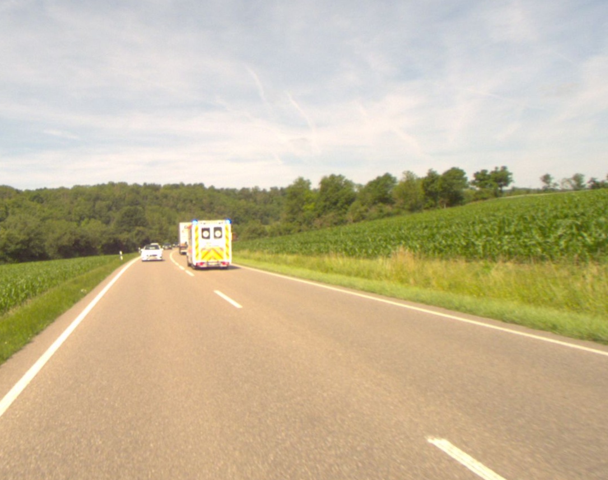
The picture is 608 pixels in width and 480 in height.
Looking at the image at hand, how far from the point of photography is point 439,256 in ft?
69.1

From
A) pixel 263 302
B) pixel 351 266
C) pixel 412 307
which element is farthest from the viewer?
pixel 351 266

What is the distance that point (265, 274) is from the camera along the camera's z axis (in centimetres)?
2506

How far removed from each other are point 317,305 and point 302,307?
0.69m

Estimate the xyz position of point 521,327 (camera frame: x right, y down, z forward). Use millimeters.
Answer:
(3319, 1461, 10036)

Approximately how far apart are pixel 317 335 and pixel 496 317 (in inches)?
137

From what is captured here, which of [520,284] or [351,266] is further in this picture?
[351,266]

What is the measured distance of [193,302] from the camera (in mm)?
13432

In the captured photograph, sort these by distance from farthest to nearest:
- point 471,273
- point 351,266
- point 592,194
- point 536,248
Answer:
1. point 592,194
2. point 351,266
3. point 536,248
4. point 471,273

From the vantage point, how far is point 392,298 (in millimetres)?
14309

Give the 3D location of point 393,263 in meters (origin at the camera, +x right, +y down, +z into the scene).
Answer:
(3.08, 0.93, 22.30)

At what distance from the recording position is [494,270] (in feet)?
54.4

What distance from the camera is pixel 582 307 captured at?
11629 mm

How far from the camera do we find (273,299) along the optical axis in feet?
47.0

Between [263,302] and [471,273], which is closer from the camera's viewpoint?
[263,302]

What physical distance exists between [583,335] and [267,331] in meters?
4.53

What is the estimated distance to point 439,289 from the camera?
52.2ft

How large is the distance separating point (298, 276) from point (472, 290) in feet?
27.6

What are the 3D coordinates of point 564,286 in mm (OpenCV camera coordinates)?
(5087, 991, 13104)

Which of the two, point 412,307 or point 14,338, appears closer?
point 14,338

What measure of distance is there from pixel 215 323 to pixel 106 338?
95.0 inches

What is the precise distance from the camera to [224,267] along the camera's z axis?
99.8 ft

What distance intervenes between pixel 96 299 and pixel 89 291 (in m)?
1.97
